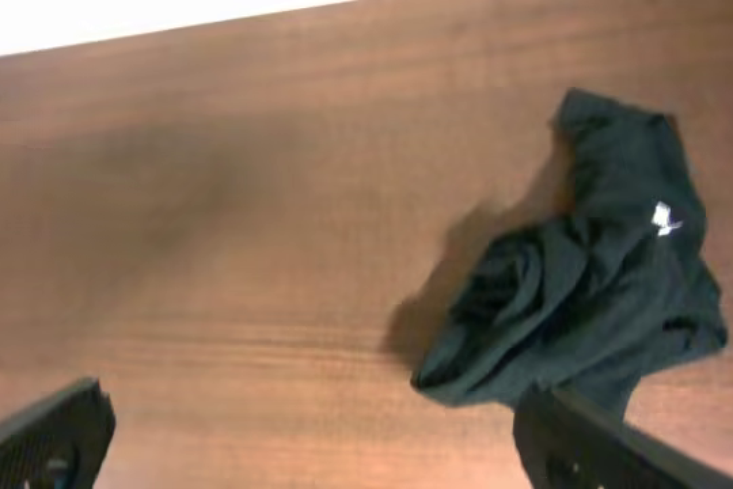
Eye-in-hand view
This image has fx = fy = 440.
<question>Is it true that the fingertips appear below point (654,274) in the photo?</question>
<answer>Yes.</answer>
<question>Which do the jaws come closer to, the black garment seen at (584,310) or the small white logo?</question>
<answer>When the black garment and the small white logo are compared by distance to the fingertips, the closer is the black garment.</answer>
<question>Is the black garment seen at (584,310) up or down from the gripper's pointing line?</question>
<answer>In gripper coordinates, pointing straight at the black garment seen at (584,310) requires the gripper to move down.</answer>
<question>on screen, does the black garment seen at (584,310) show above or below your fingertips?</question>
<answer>In the photo, the black garment seen at (584,310) is above the fingertips.</answer>
